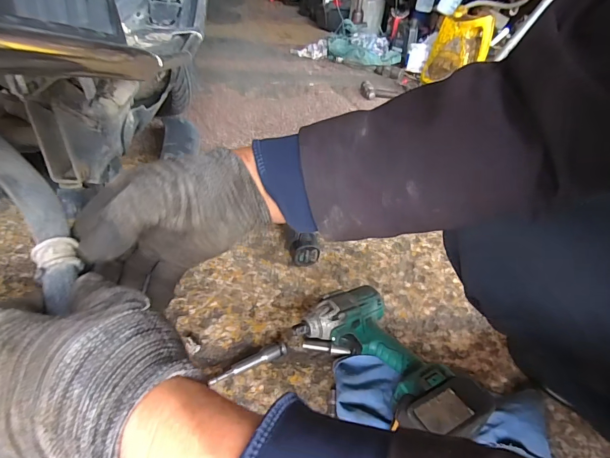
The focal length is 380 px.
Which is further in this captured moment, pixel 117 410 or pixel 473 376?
pixel 473 376

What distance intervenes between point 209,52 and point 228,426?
1785 mm

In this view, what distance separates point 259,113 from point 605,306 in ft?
3.664

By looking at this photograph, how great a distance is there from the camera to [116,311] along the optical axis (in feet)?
0.598

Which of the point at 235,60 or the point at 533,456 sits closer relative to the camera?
the point at 533,456

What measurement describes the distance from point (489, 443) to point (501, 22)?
184.6cm

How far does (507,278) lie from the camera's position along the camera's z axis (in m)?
0.322

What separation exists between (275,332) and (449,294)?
31.9 centimetres

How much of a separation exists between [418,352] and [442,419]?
16.6 centimetres

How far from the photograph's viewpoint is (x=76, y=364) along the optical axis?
16.1cm

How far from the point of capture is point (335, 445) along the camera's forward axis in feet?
0.479

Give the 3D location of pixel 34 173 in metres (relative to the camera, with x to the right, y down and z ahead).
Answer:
(-0.172, -0.035, 0.242)

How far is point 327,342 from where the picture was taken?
1.775ft

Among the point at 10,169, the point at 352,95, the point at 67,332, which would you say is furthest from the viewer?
the point at 352,95

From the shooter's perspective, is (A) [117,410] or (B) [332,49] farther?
(B) [332,49]

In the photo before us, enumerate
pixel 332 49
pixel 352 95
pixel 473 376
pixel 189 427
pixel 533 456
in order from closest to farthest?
pixel 189 427 < pixel 533 456 < pixel 473 376 < pixel 352 95 < pixel 332 49

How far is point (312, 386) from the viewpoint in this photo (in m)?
0.505

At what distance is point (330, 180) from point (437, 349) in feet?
1.390

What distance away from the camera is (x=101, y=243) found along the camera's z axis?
0.750ft

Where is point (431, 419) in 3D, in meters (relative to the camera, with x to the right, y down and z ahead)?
(0.133, 0.201, 0.400)

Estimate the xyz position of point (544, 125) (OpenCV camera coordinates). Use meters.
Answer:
(0.138, -0.060, 0.220)

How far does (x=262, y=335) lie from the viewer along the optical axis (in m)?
0.561

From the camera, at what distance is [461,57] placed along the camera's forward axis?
149.6cm
